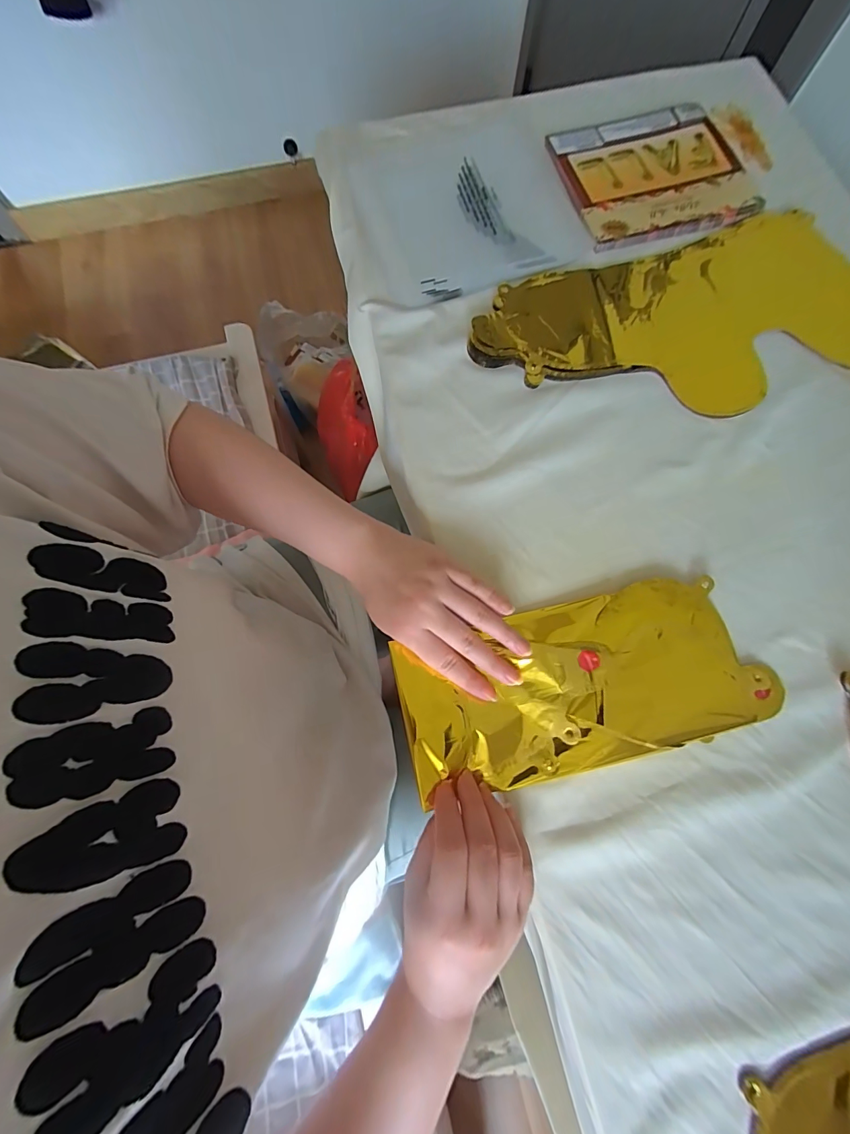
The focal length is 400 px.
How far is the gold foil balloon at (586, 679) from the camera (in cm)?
31.1
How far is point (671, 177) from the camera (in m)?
0.434
